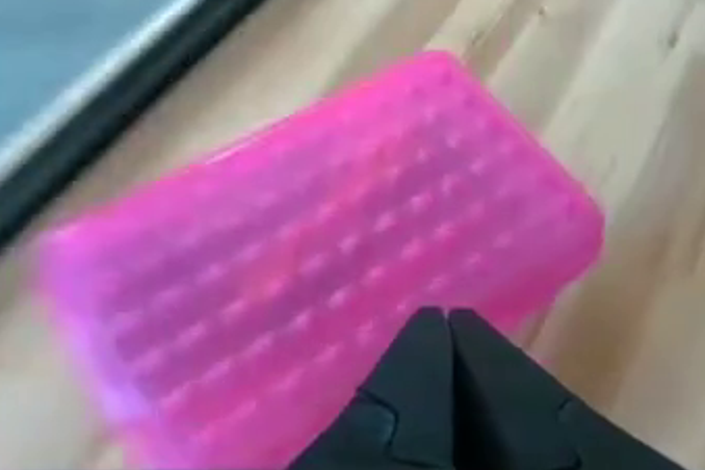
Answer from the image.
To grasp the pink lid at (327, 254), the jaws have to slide left.
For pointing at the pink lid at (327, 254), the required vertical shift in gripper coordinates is down.
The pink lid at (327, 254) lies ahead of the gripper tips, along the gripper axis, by 0.128 m.
